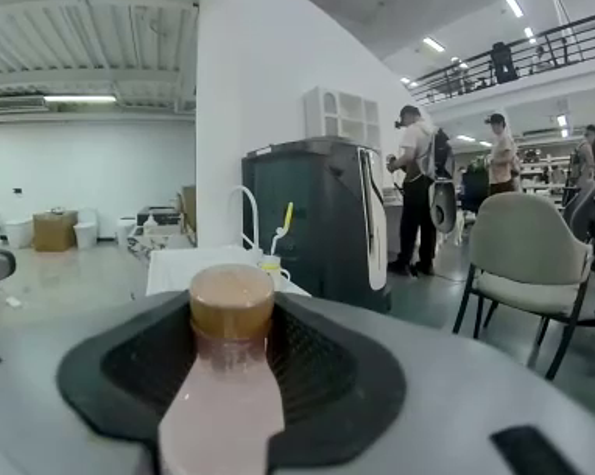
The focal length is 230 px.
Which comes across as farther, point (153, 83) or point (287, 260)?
point (153, 83)

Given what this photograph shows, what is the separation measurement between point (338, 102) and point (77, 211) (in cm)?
496.2

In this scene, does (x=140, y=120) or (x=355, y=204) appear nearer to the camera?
(x=355, y=204)

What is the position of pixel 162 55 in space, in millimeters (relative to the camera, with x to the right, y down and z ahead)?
(-1639, -2303, 2070)

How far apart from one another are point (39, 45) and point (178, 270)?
10.964ft

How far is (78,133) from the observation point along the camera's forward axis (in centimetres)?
294.4

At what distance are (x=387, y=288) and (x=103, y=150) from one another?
4991mm

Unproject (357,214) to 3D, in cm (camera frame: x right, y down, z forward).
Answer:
(29.0, -10.6, 115.9)

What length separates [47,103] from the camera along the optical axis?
2223 mm

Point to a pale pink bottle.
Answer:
(223, 405)

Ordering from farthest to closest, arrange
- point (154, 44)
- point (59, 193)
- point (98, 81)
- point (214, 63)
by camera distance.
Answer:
point (59, 193) → point (98, 81) → point (154, 44) → point (214, 63)

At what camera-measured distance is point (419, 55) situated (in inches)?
208.91

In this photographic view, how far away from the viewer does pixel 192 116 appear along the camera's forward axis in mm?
3789

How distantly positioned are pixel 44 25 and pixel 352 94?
3612 mm

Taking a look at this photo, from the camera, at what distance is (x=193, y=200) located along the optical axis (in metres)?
2.162

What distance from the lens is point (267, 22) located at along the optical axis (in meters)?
1.934

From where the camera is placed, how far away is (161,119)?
3579mm

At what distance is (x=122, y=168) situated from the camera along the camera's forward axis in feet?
11.812
